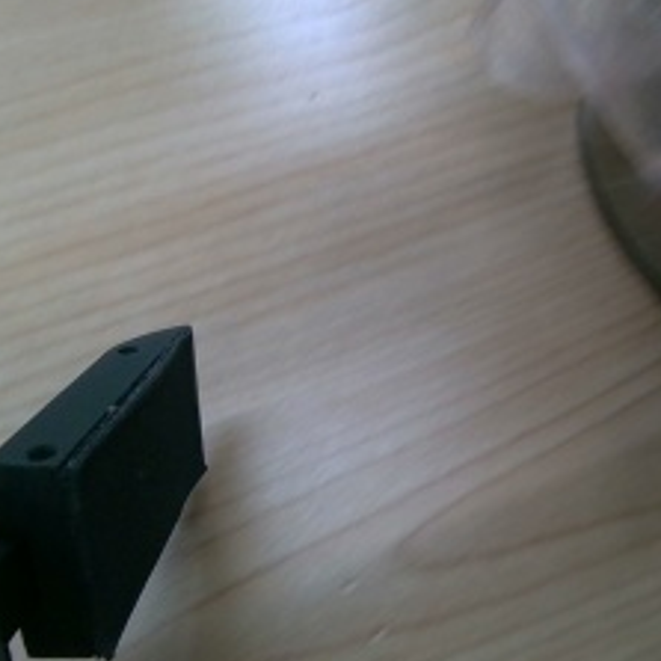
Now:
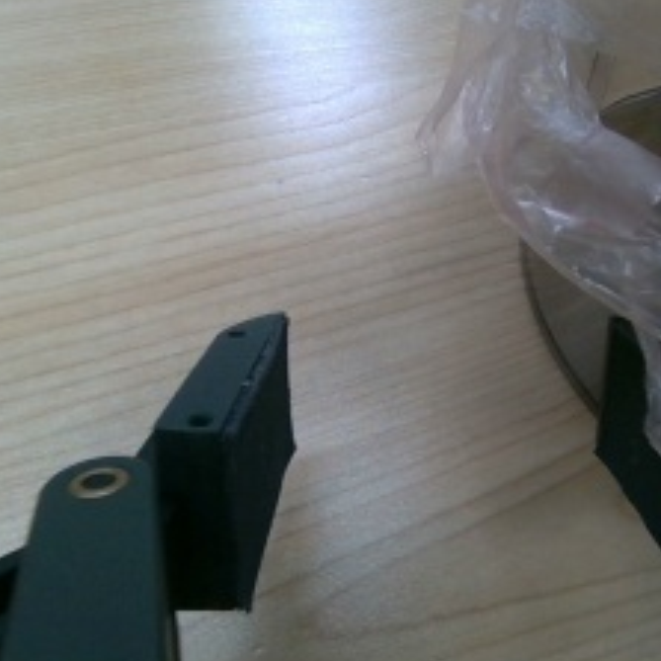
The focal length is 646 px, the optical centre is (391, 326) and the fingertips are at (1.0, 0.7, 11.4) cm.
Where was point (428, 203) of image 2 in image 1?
[479, 107]
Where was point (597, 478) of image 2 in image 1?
out of view
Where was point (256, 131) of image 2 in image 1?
[281, 44]
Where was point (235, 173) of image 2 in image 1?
[265, 89]
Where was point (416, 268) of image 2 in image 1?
[469, 178]
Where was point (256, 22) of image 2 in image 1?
out of view
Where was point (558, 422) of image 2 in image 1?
[640, 330]
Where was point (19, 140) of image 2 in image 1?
[23, 72]
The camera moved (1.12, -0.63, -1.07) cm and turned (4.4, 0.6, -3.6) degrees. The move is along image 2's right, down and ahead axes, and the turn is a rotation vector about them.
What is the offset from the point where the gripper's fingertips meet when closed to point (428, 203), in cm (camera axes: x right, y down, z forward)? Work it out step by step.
Same point in image 1: (479, 107)
Lens distortion: small
Without the rotation = (479, 107) rotated by (-4.4, -0.6, 3.6) degrees = (482, 167)
Disparity in x = 482 − 428 = 54 px
Pixels from centre = 482 − 391 = 91 px
Depth = (focal length × move right − pixels from centre × move ahead) / disparity = (646 × 1.12 − 91 × (-1.07)) / 54 = (723.52 − (-97.37)) / 54 = 820.89 / 54 = 15.2 cm
Right of the camera = (x − centre x) × depth / focal length = (428 − 391) × 15.2 / 646 = 0.9 cm
Down from the camera = (y − centre y) × depth / focal length = (203 − 326) × 15.2 / 646 = -2.9 cm
Offset = (right, down, depth) − fingertips = (0.9, -2.9, 15.2) − (1.0, 0.7, 11.4) = (-0.1, -3.6, 3.8) cm
Would closing now pinch that exact spot? no
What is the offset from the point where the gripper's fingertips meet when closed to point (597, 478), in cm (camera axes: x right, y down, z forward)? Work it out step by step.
Same point in image 1: out of view, so can't triangulate
Depth ≈ 12.3 cm
Right of the camera = (x − centre x) × depth / focal length = (597 − 391) × 12.3 / 646 = 3.9 cm
Down from the camera = (y − centre y) × depth / focal length = (478 − 326) × 12.3 / 646 = 2.9 cm
Offset = (right, down, depth) − fingertips = (3.9, 2.9, 12.3) − (1.0, 0.7, 11.4) = (2.9, 2.2, 0.9) cm
Would closing now pinch that exact spot? no
